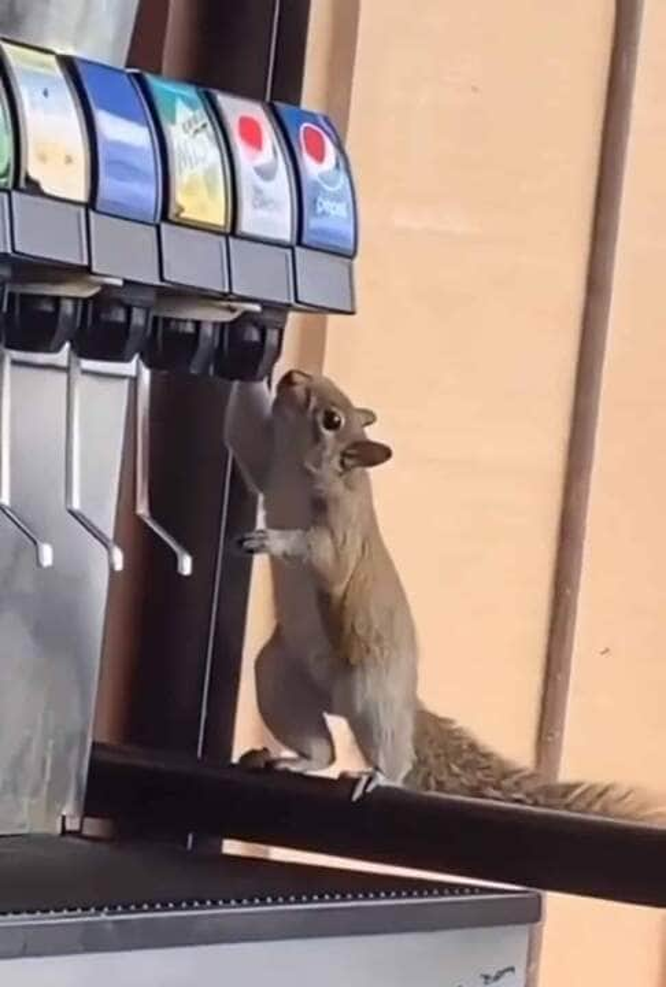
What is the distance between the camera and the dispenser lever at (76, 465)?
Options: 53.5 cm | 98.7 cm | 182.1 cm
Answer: 182.1 cm
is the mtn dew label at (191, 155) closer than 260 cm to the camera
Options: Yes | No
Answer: Yes
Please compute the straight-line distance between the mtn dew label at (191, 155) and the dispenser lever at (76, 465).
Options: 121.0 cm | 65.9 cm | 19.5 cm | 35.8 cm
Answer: 19.5 cm
